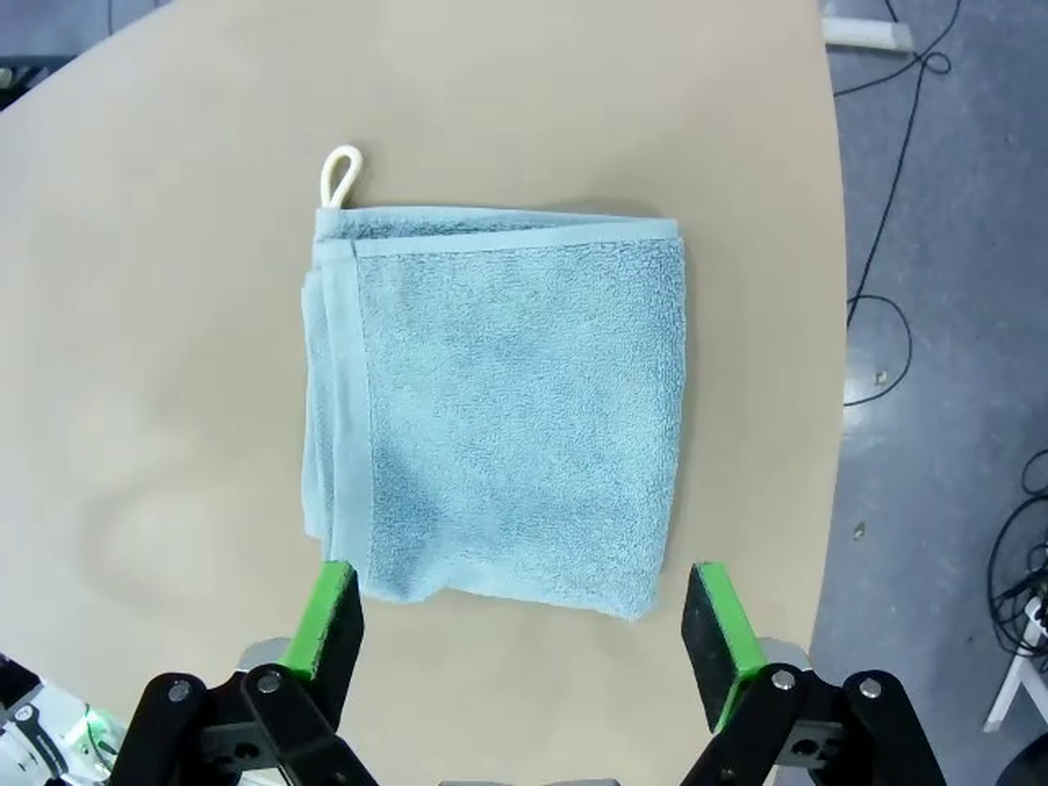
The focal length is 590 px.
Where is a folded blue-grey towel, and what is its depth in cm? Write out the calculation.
Location: (500, 428)
Endpoints: (478, 593), (501, 210)
Apparent size = √((501 - 478)² + (593 - 210)²) = 384 px
Actual size ≈ 17.6 cm
Depth = focal length × actual size / apparent size = 590 × 17.6 / 384 = 27.0 cm
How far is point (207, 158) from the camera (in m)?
0.281
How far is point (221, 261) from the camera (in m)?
0.294
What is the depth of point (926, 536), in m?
1.130
